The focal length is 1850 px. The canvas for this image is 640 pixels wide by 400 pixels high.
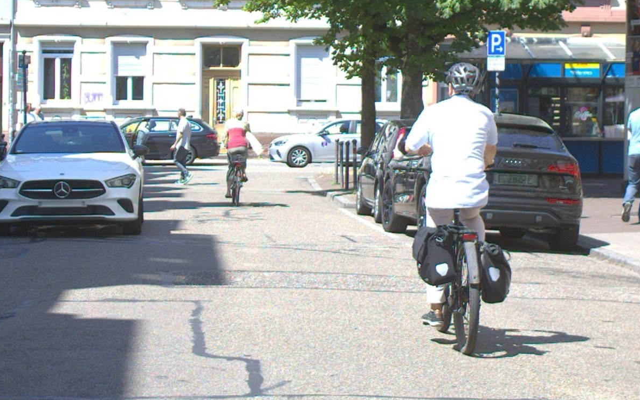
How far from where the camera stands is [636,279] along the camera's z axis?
18.3 m

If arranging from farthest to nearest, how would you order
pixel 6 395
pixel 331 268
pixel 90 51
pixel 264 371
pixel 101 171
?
pixel 90 51 > pixel 101 171 > pixel 331 268 > pixel 264 371 > pixel 6 395

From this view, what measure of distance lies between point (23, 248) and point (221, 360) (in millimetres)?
8995

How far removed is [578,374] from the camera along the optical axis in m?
11.0

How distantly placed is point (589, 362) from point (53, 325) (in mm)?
3765

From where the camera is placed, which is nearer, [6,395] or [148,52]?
[6,395]

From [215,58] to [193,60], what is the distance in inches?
29.9

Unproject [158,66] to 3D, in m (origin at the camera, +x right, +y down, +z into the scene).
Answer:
(-5.28, -4.35, 60.41)

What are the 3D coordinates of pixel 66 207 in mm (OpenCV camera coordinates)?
(-2994, 94, 21690)

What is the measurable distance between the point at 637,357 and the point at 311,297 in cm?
347

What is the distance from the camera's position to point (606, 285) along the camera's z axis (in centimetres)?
1733

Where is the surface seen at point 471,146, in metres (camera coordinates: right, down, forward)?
(0.96, -0.34, 11.69)

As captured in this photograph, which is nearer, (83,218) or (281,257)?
(281,257)

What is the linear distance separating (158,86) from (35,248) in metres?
41.0

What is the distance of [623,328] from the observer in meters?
13.7

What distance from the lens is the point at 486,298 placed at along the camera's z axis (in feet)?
37.6

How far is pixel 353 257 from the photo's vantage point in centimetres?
1856

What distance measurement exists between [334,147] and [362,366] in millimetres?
41314

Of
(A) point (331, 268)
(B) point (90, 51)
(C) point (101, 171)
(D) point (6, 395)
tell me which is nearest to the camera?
(D) point (6, 395)

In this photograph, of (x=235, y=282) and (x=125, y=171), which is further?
(x=125, y=171)

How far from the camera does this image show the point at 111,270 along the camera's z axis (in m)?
17.0

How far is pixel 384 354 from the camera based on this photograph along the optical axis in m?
11.5

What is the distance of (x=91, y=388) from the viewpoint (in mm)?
10138
